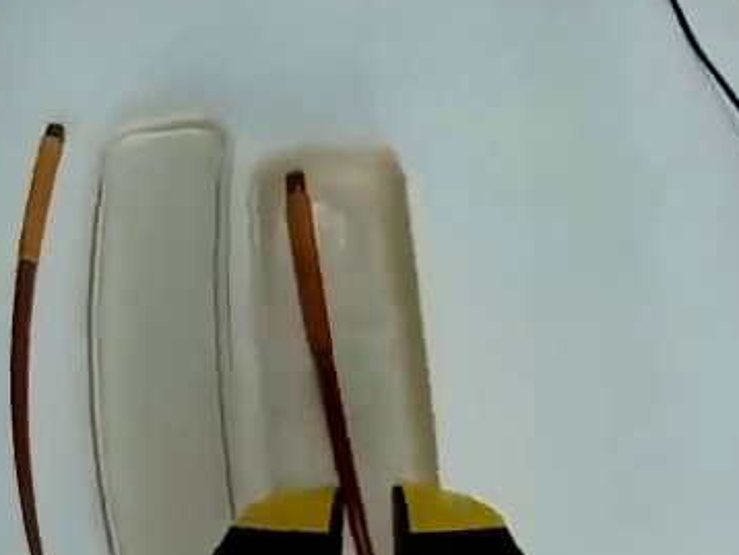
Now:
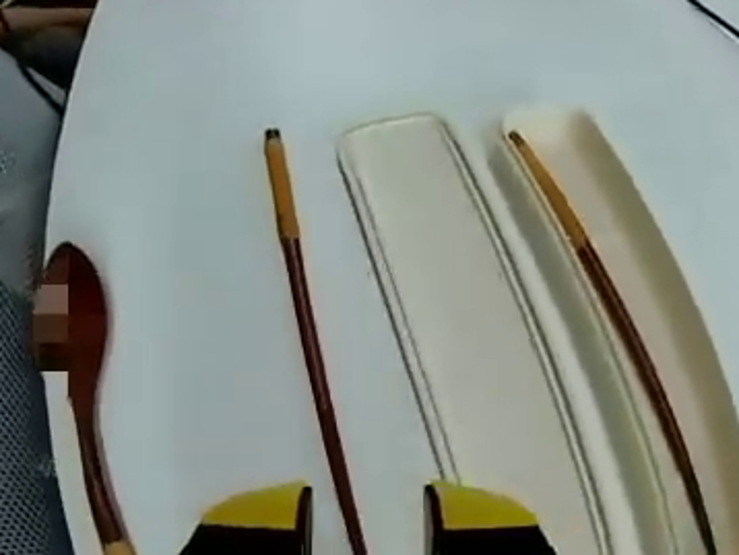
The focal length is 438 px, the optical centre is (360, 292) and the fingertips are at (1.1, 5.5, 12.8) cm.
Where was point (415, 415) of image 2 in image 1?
[88, 467]
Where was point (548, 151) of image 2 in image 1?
[331, 210]
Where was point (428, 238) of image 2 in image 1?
[147, 288]
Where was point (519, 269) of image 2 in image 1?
[233, 354]
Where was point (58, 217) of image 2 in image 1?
out of view
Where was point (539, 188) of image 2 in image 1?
[292, 257]
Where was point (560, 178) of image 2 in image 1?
[327, 250]
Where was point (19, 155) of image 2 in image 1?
out of view
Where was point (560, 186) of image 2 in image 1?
[322, 260]
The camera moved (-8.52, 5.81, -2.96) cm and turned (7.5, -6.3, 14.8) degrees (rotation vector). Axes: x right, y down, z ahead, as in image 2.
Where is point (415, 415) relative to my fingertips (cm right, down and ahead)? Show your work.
Same point in image 1: (88, 467)
Lens distortion: too large to triangulate
Depth ≈ 15.7 cm
Right of the camera ≈ 2.1 cm
Down from the camera ≈ 4.6 cm
From the fingertips = (right, down, depth) - fingertips = (2.1, 4.6, 15.7) - (1.1, 5.5, 12.8) = (1.0, -0.9, 2.9) cm
If I closed now, would that point be between the fingertips? no
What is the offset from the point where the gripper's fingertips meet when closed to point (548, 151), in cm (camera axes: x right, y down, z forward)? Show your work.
Same point in image 1: (331, 210)
Lens distortion: too large to triangulate
Depth ≈ 18.8 cm
Right of the camera ≈ 9.0 cm
Down from the camera ≈ -6.7 cm
From the fingertips = (right, down, depth) - fingertips = (9.0, -6.7, 18.8) - (1.1, 5.5, 12.8) = (7.9, -12.2, 6.0) cm
If I closed now, would that point be between the fingertips? no
